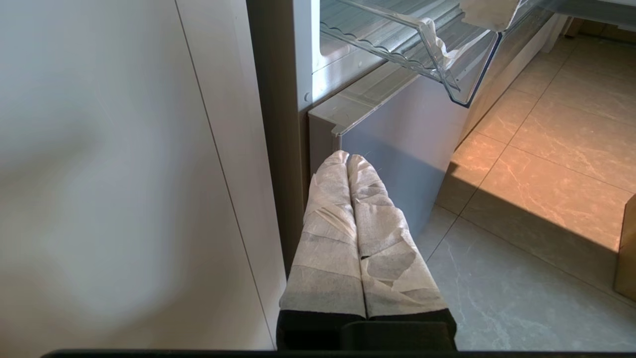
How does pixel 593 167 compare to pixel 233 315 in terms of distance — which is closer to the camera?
pixel 233 315

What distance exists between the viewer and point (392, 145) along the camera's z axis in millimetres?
512

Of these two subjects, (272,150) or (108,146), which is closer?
(108,146)

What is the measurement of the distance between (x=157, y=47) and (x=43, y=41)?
0.069 m

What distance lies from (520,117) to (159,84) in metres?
1.972

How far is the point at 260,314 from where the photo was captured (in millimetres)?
629

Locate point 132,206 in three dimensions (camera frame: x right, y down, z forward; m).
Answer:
(-0.168, 0.022, 0.296)

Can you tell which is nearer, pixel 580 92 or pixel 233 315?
pixel 233 315

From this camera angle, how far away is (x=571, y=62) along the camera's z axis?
2.204 meters

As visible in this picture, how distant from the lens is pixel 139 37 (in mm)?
233

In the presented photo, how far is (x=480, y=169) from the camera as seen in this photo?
148.5 centimetres

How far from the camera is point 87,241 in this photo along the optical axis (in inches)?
10.90

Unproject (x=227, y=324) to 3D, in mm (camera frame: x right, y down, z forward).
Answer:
(-151, 238, 543)

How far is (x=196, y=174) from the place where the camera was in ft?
1.109

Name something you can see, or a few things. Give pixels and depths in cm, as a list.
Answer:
- wall panel (99,174): 25.8 cm

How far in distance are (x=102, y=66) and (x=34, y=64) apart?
1.45 inches

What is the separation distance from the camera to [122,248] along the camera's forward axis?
31.0 cm

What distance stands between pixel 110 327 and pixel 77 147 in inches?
8.39
